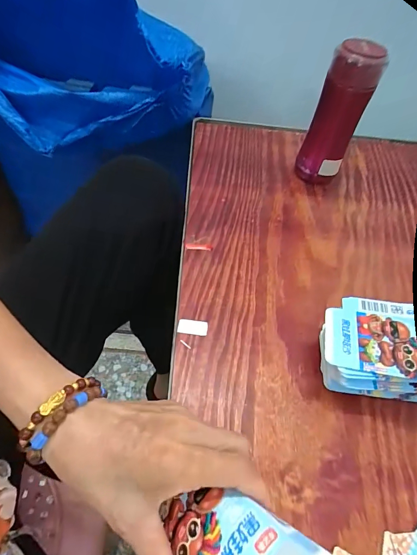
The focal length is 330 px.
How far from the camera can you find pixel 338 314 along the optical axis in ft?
1.096

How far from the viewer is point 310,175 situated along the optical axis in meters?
0.544

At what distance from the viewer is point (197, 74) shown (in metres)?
0.634

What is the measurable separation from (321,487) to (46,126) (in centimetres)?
72.1

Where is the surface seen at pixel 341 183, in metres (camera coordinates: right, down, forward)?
(0.220, -0.155, 0.553)

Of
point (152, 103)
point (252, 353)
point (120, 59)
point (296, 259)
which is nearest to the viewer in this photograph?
point (252, 353)

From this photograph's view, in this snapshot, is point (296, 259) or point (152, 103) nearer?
point (296, 259)

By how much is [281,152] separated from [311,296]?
29.7cm

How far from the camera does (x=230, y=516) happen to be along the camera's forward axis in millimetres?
206

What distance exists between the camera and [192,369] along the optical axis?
1.127 feet

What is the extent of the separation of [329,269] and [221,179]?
0.733ft

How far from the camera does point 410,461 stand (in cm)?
30.7

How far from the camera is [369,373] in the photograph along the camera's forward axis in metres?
0.295

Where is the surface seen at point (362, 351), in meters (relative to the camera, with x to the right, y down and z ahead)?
(0.140, 0.068, 0.306)

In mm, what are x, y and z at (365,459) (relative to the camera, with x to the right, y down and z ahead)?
(143, 166, 304)

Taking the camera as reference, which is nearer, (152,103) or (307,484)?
(307,484)

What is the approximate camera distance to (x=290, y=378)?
34.4 cm

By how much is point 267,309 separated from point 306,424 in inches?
5.09

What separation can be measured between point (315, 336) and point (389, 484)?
0.484ft

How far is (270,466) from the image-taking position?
29.6cm

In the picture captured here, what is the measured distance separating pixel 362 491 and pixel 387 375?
0.332 ft

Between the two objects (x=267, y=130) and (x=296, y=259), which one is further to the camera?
(x=267, y=130)

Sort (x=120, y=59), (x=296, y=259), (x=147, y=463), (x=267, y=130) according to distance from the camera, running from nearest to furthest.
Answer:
(x=147, y=463)
(x=296, y=259)
(x=267, y=130)
(x=120, y=59)
